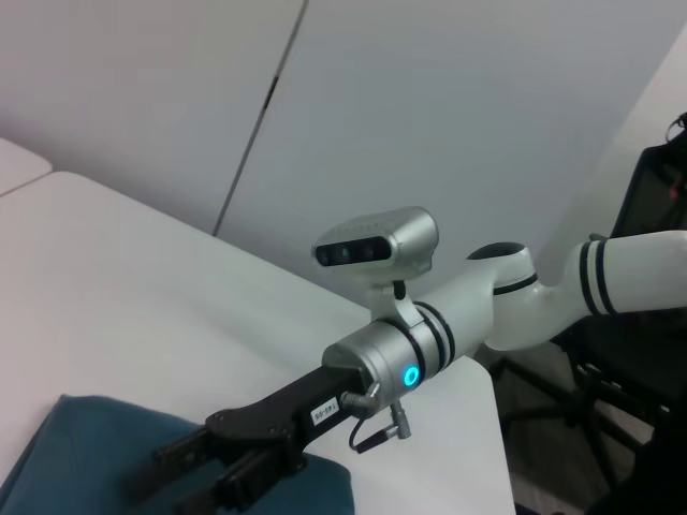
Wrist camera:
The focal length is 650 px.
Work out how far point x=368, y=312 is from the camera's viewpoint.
Roughly 0.829 m.
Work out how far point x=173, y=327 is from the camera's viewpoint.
Roughly 0.625 m.
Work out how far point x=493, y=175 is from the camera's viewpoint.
Roughly 0.801 m.
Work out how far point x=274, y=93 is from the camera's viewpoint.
Roughly 0.788 m.
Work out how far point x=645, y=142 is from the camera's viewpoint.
Roughly 2.505 m.
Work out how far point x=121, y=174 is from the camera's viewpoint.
Roughly 0.848 m.
